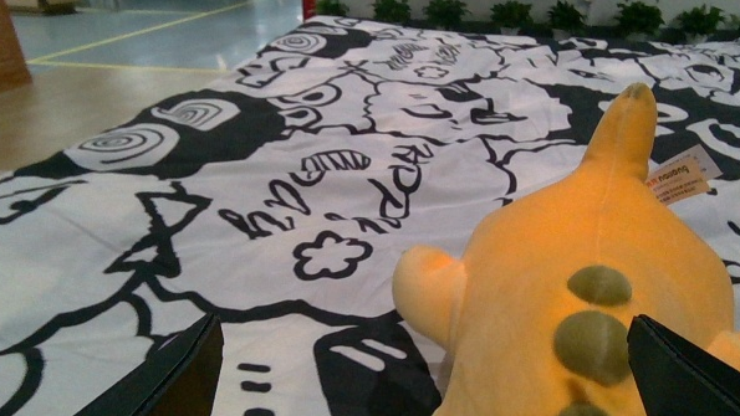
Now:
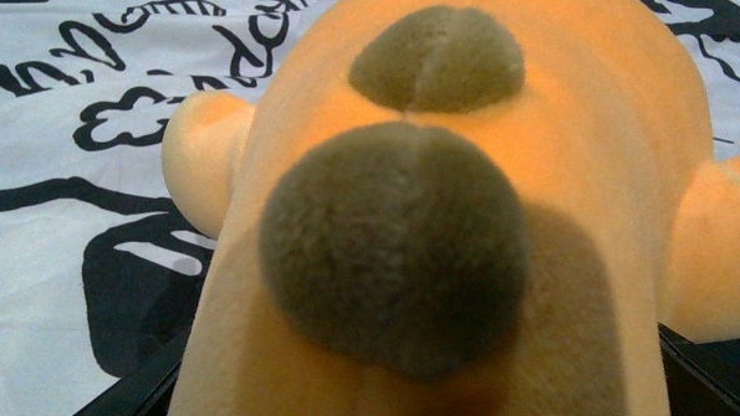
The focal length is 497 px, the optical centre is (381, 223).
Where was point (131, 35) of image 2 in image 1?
[313, 187]
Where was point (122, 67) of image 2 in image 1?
[309, 212]
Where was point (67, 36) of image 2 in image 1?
[273, 190]
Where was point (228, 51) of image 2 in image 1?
[378, 197]
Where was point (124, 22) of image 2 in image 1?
[309, 179]
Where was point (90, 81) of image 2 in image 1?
[292, 226]
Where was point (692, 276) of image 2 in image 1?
hidden
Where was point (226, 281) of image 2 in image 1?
[458, 384]
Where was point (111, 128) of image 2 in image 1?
[315, 264]
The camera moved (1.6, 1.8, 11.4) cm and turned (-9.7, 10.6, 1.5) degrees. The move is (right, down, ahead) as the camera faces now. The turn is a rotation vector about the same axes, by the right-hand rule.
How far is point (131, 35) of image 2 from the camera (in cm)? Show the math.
Same point in image 1: (313, 187)
Lens distortion: small
With the camera's turn undone = (313, 187) rotated by (9.7, -10.6, -1.5) degrees = (210, 100)
Parallax in x = 210 - 131 = 79 px
Pixels from centre = 210 - 381 = -171 px
Depth = (focal length · move right - pixels from centre · move ahead) / parallax = (497 · 1.6 - (-171) · 11.4) / 79 = (795.2 - (-1949.4)) / 79 = 2744.6 / 79 = 34.7 cm
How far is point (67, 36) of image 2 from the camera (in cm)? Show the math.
Same point in image 1: (273, 190)
Lens distortion: small
With the camera's turn undone = (273, 190) rotated by (9.7, -10.6, -1.5) degrees = (165, 103)
Parallax in x = 165 - 67 = 98 px
Pixels from centre = 165 - 381 = -216 px
Depth = (focal length · move right - pixels from centre · move ahead) / parallax = (497 · 1.6 - (-216) · 11.4) / 98 = (795.2 - (-2462.4)) / 98 = 3257.6 / 98 = 33.2 cm
